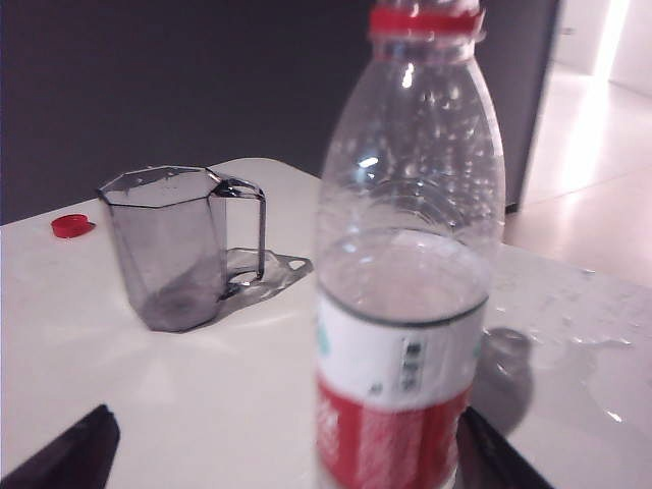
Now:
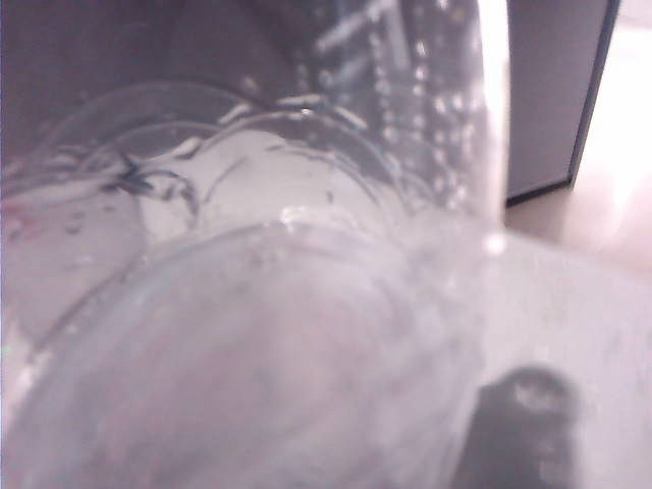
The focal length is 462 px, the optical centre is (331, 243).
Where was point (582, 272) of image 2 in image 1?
[525, 259]
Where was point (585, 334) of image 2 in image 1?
[528, 298]
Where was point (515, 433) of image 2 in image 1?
[485, 355]
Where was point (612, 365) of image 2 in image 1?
[547, 315]
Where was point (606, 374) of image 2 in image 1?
[543, 321]
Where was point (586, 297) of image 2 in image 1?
[528, 275]
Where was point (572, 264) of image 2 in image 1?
[518, 254]
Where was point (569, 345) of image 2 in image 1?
[518, 305]
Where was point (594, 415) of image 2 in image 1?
[536, 343]
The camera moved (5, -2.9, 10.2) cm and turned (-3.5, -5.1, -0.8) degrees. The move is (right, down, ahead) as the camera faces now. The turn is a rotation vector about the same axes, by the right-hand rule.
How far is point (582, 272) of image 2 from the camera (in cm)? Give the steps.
Same point in image 1: (525, 259)
Lens distortion: small
Corrected for the turn = (525, 259) rotated by (3.5, 5.1, 0.8) degrees = (575, 234)
Shift in y = 234 − 272 = -38 px
Pixels from centre = 234 − 243 = -9 px
Depth = (focal length × move down − pixels from centre × move ahead) ÷ shift = (462 × (-2.9) − (-9) × 10.2) ÷ (-38) = (-1339.8 − (-91.8)) ÷ (-38) = -1248 ÷ (-38) = 32.8 cm
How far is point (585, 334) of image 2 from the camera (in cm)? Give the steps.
Same point in image 1: (528, 298)
Lens distortion: small
Corrected for the turn = (528, 298) rotated by (3.5, 5.1, 0.8) degrees = (577, 274)
Shift in y = 274 − 334 = -60 px
Pixels from centre = 274 − 243 = 31 px
Depth = (focal length × move down − pixels from centre × move ahead) ÷ shift = (462 × (-2.9) − 31 × 10.2) ÷ (-60) = (-1339.8 − 316.2) ÷ (-60) = -1656 ÷ (-60) = 27.6 cm
